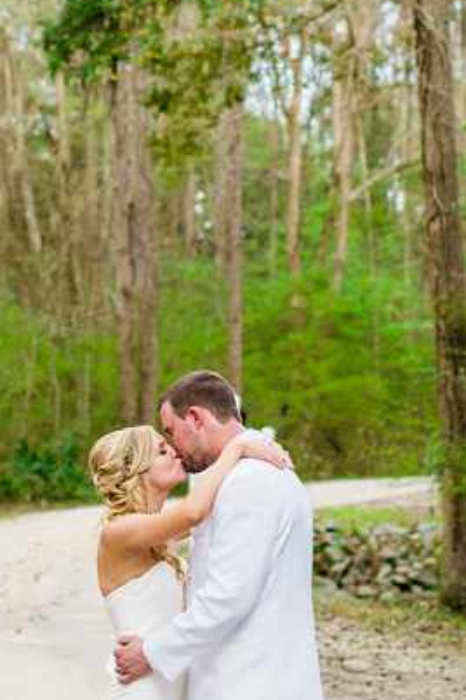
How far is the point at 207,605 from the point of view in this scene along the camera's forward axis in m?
3.98

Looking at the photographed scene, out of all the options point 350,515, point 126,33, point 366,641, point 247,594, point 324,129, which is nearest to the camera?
point 247,594

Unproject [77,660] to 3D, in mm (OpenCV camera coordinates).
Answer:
(-1110, 2214, 10255)

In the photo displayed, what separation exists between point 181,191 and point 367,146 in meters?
6.76

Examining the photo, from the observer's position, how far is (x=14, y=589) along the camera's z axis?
45.4 feet

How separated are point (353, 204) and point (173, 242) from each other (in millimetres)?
6951

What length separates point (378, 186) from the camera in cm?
4526

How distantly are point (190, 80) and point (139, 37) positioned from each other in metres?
0.71

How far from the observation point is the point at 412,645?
11468mm

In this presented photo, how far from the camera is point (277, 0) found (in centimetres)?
1822

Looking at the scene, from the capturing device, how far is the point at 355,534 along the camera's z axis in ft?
57.3

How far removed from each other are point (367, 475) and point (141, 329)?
5.82m

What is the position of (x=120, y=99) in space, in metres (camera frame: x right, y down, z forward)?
(-2.24, -5.00, 28.52)

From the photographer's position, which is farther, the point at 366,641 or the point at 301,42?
the point at 301,42

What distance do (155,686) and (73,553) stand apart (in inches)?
504

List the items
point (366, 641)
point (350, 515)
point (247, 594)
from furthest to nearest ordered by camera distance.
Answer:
point (350, 515) → point (366, 641) → point (247, 594)

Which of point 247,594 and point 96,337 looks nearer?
point 247,594

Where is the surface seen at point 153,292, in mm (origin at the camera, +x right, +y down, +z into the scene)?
(-1568, -1138, 28390)

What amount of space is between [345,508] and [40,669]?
1077 centimetres

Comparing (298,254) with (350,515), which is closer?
(350,515)

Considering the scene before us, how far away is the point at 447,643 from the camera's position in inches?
454

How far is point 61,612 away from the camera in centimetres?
1262

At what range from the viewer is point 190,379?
4.21 meters
